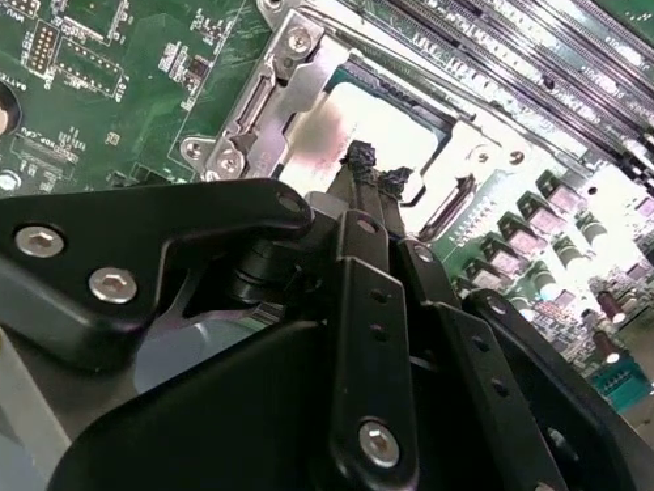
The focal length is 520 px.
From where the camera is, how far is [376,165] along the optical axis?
16.8 centimetres

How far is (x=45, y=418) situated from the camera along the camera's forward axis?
0.065 m

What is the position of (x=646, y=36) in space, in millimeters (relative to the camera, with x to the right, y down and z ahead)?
(91, -59, 144)

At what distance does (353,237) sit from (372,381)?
0.045 metres

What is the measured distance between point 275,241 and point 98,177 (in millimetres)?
106

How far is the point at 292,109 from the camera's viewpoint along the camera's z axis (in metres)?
0.160

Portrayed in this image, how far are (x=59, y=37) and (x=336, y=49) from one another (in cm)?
8.6

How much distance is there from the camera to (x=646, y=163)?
0.542ft

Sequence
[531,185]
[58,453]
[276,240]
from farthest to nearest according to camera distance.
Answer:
[531,185] > [276,240] > [58,453]

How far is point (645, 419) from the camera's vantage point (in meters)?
0.216

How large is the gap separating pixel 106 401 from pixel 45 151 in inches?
5.48

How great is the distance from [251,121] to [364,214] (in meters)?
0.059

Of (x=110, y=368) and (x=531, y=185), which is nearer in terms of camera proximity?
(x=110, y=368)

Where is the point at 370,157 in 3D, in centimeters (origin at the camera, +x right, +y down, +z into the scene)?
(1.4, -2.8, 16.2)

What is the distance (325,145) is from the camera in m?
0.166

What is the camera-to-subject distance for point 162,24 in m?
0.153

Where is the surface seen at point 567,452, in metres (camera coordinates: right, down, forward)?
(0.044, 0.038, 0.097)

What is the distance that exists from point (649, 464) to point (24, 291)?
0.100m

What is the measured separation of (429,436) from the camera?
7.8 centimetres

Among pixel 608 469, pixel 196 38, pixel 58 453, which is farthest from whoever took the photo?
pixel 196 38

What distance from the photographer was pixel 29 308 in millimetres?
67

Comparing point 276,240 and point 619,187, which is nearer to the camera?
point 276,240

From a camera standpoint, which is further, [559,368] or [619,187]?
[619,187]
